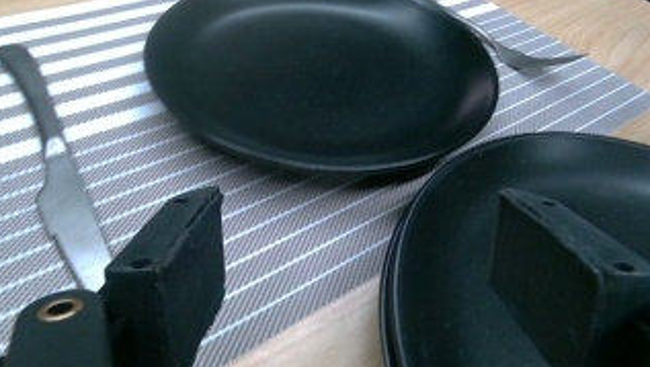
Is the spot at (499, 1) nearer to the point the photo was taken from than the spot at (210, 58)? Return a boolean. False
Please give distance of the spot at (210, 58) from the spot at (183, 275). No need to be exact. Approx. 23 centimetres
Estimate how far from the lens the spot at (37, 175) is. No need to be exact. Approx. 22 centimetres
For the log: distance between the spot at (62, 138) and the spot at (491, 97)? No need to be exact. Approx. 24 centimetres
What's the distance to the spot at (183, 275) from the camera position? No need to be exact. Approx. 8 centimetres
